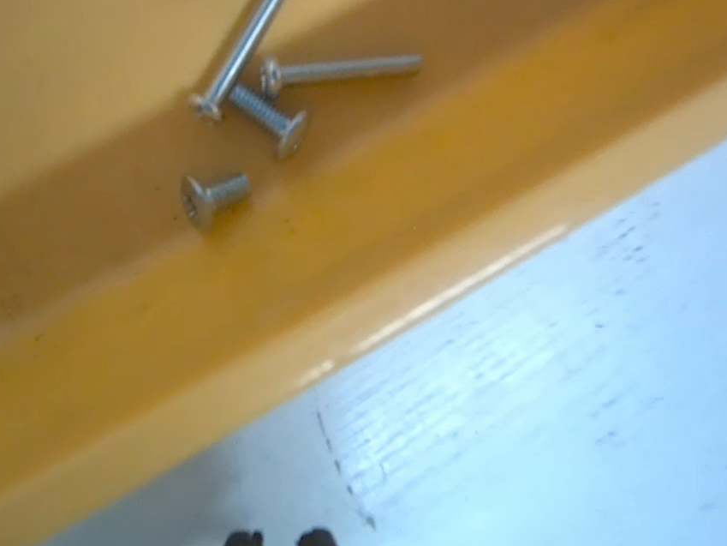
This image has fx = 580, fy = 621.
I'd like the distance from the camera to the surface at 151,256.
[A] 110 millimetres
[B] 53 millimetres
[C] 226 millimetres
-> A
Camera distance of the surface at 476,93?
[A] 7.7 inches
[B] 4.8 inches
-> B
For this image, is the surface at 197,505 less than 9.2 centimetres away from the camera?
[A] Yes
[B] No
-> B
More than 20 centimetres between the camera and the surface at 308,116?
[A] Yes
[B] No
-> B
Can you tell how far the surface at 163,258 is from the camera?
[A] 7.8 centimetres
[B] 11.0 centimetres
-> B
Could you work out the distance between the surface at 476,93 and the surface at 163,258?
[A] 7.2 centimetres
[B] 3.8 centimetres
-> A
